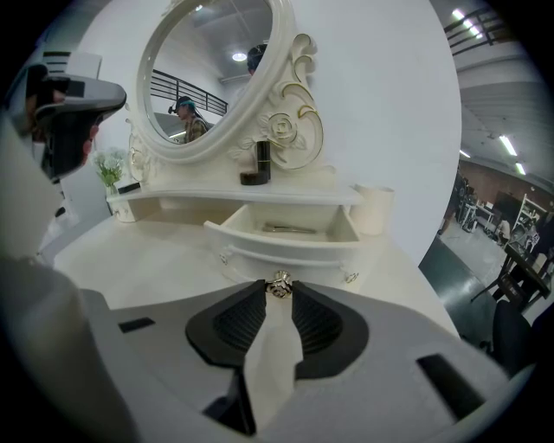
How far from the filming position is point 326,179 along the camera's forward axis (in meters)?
0.275

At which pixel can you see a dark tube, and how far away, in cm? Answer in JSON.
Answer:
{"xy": [263, 157], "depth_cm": 23.6}

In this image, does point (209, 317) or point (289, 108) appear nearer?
point (209, 317)

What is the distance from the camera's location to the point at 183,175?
0.315 metres

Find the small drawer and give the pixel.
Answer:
(285, 256)

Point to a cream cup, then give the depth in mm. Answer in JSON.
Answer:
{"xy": [372, 210], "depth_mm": 205}

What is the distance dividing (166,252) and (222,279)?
137 mm

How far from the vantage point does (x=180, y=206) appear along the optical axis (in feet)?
1.172

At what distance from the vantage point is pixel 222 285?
14.7 cm

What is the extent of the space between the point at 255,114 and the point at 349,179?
0.814 feet

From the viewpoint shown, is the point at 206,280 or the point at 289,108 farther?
the point at 289,108

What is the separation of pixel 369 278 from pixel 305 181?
0.721 ft

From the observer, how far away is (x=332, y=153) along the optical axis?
249mm

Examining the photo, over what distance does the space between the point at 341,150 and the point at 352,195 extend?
0.143 m

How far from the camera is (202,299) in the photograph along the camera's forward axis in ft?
0.229

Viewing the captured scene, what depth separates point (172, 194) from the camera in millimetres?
208

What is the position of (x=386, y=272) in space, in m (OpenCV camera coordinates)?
(0.159, 0.078, 0.150)

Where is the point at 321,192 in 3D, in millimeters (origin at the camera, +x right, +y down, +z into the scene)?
(61, -36, 174)

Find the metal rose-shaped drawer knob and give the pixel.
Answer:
[280, 283]

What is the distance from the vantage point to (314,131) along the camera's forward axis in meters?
0.229

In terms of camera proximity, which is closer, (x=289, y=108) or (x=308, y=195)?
(x=308, y=195)
